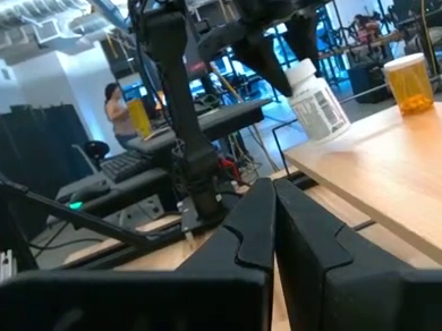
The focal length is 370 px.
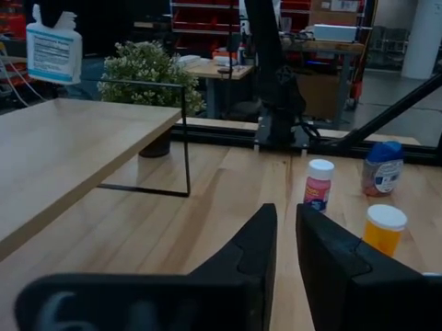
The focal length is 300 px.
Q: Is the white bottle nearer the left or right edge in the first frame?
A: right
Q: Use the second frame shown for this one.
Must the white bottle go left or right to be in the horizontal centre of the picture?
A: right
